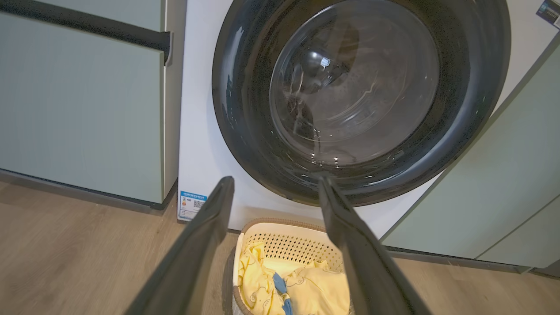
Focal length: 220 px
1. does the surface at 237,235 sit closer to the lens than the surface at 205,166 does
[A] Yes [B] No
[B]
2. what depth is the surface at 300,188 at
[A] 47.8 cm [B] 234.8 cm [C] 81.3 cm [D] 138.2 cm
[A]
3. Which one is more in the foreground, the surface at 457,106 or the surface at 122,175?
[A] the surface at 457,106 [B] the surface at 122,175
[A]
4. Tell me the distance from the viewpoint to the surface at 144,86.
[A] 7.1 cm [B] 12.4 cm [C] 21.8 cm [D] 38.2 cm
[D]
5. Need depth of the surface at 56,221 from the camera.
[A] 30.5 cm [B] 55.3 cm
[B]
